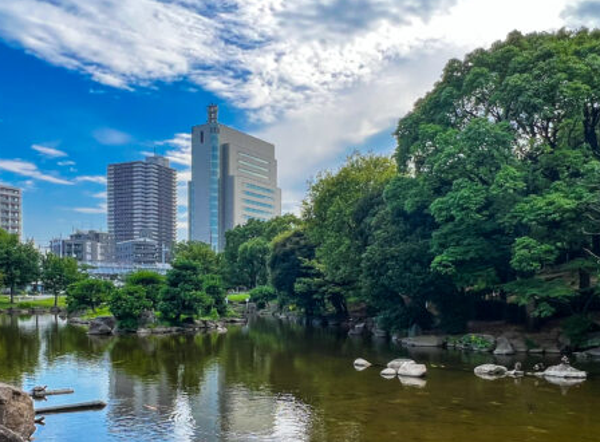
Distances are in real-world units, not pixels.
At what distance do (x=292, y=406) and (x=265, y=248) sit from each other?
5814 centimetres

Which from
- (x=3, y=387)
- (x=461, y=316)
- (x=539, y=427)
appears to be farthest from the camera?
(x=461, y=316)

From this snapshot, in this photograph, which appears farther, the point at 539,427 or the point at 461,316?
the point at 461,316

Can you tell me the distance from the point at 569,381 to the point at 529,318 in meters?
14.2

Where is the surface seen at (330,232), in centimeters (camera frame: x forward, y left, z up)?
(4985, -227, -140)

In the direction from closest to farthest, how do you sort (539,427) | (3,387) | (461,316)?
(3,387), (539,427), (461,316)

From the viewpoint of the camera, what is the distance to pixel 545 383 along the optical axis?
21.9m

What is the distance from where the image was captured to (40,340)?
34590mm

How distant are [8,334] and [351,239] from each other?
85.4 feet

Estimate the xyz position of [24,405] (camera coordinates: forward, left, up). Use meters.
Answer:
(12.45, 6.47, -4.31)

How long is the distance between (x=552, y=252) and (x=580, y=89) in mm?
8364

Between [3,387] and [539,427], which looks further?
[539,427]

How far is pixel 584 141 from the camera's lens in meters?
37.5

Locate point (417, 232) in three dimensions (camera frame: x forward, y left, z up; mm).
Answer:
(37142, -6984, -1080)

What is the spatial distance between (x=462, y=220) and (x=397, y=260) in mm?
5087

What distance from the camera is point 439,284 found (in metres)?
36.0

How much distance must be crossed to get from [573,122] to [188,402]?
29909mm

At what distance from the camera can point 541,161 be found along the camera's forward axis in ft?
113

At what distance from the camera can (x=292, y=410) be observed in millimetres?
16830

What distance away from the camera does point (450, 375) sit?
928 inches

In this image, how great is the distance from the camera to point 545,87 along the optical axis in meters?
34.1

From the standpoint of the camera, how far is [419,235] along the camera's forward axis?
3697 centimetres
